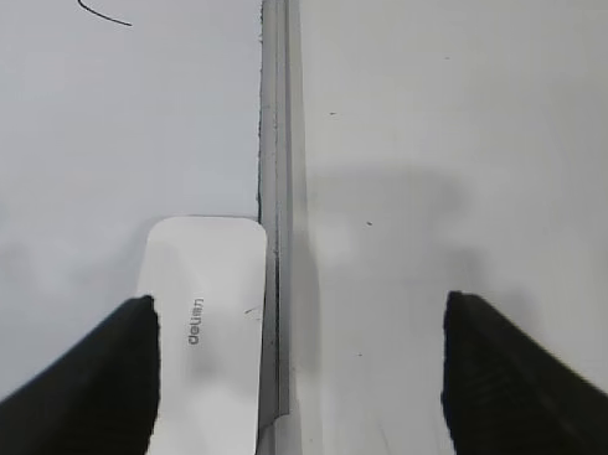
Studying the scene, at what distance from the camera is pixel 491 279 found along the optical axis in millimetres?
363

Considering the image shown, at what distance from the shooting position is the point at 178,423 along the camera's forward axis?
0.267m

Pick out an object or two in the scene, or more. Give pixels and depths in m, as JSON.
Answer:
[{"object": "white eraser", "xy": [211, 342], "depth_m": 0.287}]

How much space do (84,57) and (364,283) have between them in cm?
26.1

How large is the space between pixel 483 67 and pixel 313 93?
0.138 meters

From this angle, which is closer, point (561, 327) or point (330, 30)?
point (561, 327)

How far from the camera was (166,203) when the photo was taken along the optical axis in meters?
0.372

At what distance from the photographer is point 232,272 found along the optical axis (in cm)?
31.2

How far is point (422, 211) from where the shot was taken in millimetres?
388

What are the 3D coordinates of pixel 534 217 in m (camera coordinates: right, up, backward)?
(0.147, 0.006, -0.391)

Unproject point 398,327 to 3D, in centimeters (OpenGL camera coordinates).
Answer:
(5.3, -5.6, -34.2)

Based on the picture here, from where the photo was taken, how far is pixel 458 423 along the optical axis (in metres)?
0.112

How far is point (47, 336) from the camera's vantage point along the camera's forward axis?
32.0cm

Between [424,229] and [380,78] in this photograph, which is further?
[380,78]

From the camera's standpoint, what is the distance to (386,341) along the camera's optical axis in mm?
337

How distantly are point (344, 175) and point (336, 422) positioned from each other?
159 millimetres

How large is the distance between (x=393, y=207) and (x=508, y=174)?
8.6 centimetres

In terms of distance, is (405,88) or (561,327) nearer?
(561,327)
